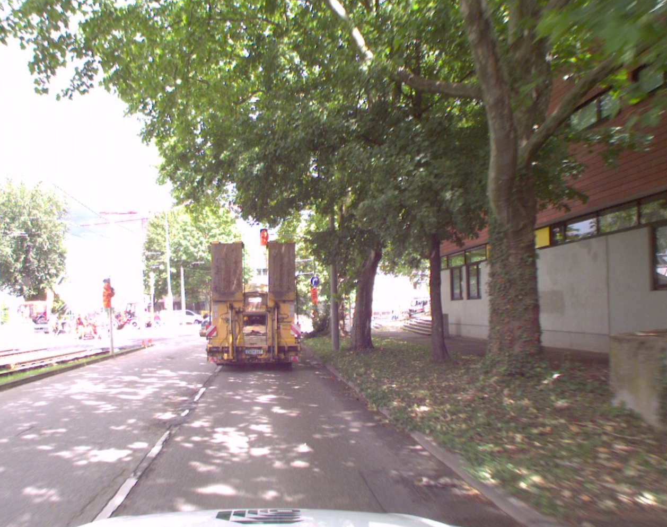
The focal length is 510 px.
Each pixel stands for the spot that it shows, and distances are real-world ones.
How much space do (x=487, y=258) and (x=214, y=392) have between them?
18.2 ft

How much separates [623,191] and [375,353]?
723 cm

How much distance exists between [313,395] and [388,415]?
231 centimetres

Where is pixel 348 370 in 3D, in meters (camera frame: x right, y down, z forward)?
(0.26, 2.51, 12.17)

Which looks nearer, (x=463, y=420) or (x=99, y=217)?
(x=463, y=420)

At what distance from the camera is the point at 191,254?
56.4 meters

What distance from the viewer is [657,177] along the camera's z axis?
12.9m

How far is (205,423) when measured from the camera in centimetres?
683

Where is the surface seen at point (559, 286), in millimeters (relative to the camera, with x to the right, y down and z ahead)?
(6856, 797, 17522)

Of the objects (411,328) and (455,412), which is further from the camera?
(411,328)

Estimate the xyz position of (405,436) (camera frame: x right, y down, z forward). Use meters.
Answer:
(0.84, 2.13, 6.46)

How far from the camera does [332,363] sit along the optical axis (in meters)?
14.4

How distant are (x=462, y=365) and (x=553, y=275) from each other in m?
7.65

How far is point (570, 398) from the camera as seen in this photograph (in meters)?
6.93

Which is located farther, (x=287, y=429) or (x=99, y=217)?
(x=99, y=217)

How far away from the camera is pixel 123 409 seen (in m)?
7.71

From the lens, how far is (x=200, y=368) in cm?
1401

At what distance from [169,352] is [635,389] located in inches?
703

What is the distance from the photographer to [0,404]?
789 centimetres

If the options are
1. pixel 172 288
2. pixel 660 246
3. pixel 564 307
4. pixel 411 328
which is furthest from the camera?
pixel 172 288

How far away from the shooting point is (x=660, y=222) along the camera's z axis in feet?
44.7

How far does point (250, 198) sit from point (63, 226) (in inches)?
2418

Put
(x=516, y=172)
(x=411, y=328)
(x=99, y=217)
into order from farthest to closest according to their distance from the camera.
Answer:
(x=411, y=328)
(x=99, y=217)
(x=516, y=172)
